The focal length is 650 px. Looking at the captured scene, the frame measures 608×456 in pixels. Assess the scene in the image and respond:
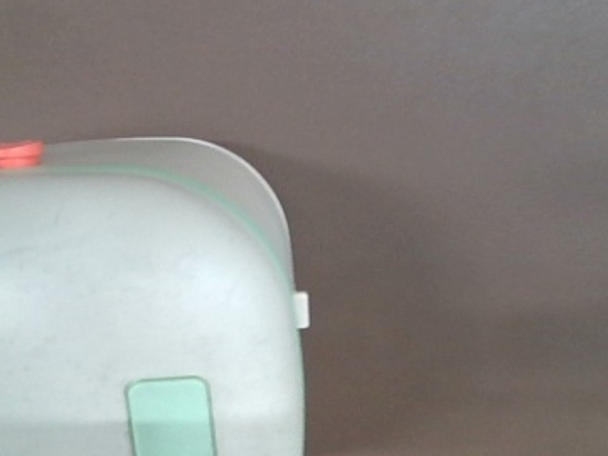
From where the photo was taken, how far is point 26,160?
0.216m

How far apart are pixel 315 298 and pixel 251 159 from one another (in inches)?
3.49

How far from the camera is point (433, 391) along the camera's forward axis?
39.2 cm

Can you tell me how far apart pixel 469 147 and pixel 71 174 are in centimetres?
22.5

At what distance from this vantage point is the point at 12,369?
0.630ft

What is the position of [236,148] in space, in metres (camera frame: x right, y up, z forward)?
(-0.037, 0.043, 0.356)

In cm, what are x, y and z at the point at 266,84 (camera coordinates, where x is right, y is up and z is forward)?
(-2.0, 7.5, 34.8)

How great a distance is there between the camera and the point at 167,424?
0.650 feet

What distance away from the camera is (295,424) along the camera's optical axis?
211 millimetres

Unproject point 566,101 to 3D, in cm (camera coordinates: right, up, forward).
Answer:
(13.8, 6.6, 35.3)

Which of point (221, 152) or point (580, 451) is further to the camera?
point (580, 451)

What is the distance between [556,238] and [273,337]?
0.228 meters

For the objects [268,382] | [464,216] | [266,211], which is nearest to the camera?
[268,382]

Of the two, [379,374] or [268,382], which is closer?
[268,382]

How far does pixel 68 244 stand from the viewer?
0.617 ft

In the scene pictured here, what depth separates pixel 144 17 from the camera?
0.339m

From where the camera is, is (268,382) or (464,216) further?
(464,216)

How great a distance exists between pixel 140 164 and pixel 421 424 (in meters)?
0.261

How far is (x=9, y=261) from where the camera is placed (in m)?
0.187

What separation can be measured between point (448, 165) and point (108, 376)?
230 mm

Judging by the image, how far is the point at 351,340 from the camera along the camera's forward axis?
383 mm

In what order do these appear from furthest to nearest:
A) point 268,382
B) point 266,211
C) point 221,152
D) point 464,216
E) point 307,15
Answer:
point 464,216 > point 307,15 > point 221,152 > point 266,211 > point 268,382
